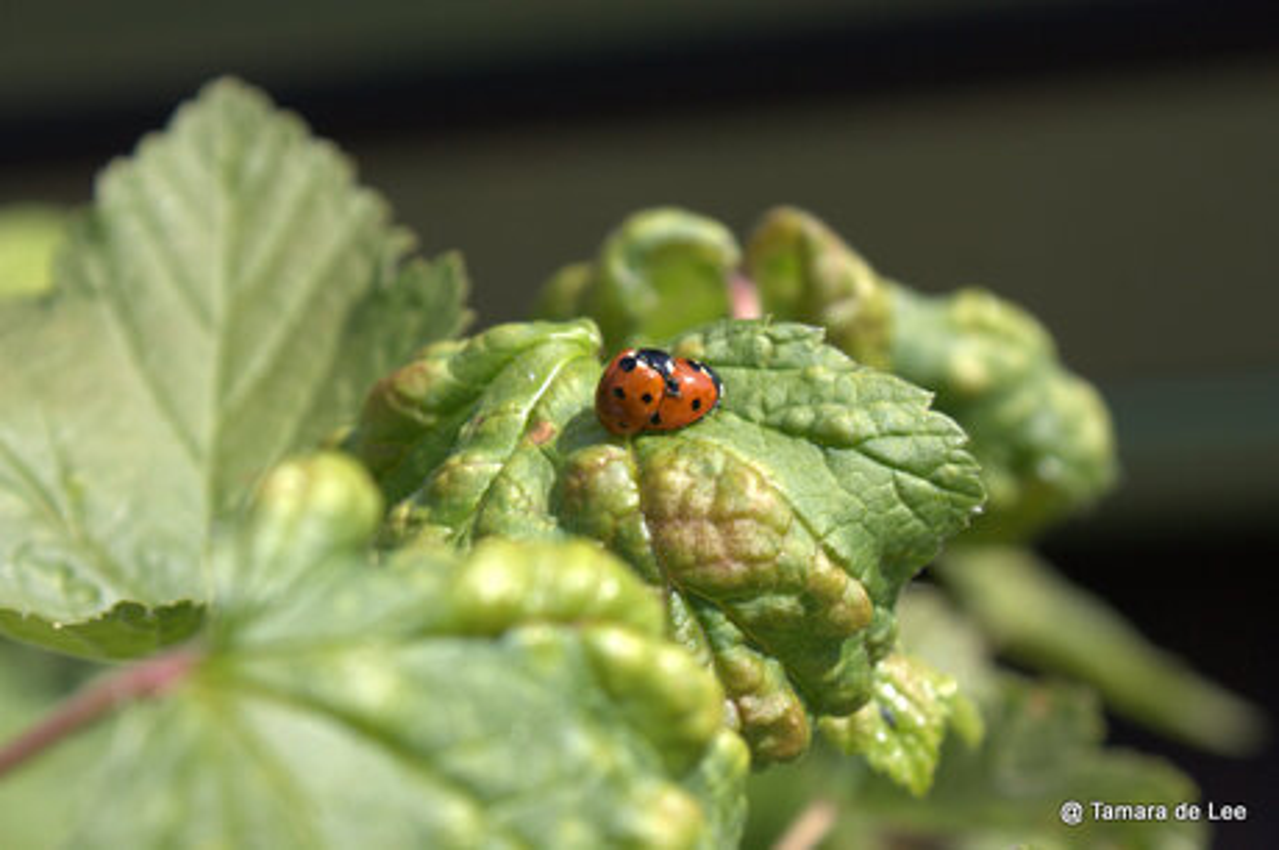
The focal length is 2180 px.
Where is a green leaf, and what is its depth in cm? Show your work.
Pixel: (696, 495)
Opposite edges: (373, 401), (924, 562)
Apparent span = √((924 - 373)² + (562 - 401)²) = 574 px
True span ≈ 3.2 cm
Distance from the camera = focal length · true span / apparent span = 2180 · 3.2 / 574 = 12.2 cm
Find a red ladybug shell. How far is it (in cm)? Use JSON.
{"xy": [654, 393], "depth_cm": 12.3}
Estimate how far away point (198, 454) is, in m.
0.150
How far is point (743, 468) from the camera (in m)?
0.121
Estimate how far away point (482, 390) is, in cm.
12.7
